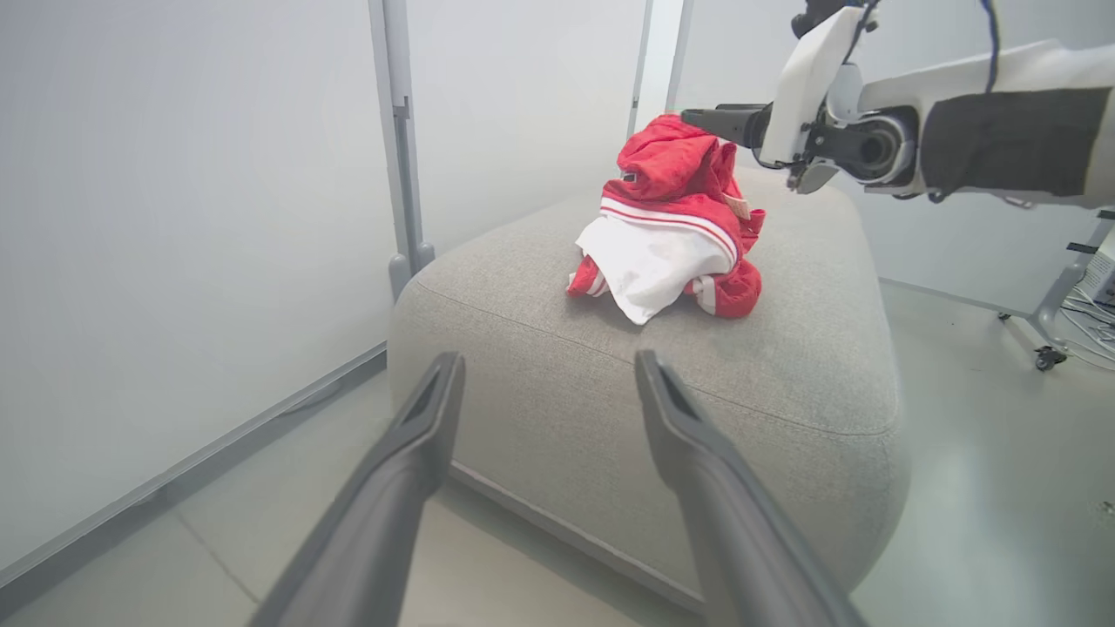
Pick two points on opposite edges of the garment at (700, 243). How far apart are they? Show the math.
Actual size ≈ 16.9 cm
Endpoints: (603, 195), (757, 271)
Size in the image = √((757 - 603)² + (271 - 195)²) = 172 px
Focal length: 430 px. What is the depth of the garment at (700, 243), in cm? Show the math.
Depth = focal length × actual size / size in the image = 430 × 16.9 / 172 = 42.2 cm
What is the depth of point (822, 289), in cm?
47.7
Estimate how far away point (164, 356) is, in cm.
50.8
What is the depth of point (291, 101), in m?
0.547
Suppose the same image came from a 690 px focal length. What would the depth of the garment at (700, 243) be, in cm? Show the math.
Depth = focal length × actual size / size in the image = 690 × 16.9 / 172 = 67.8 cm
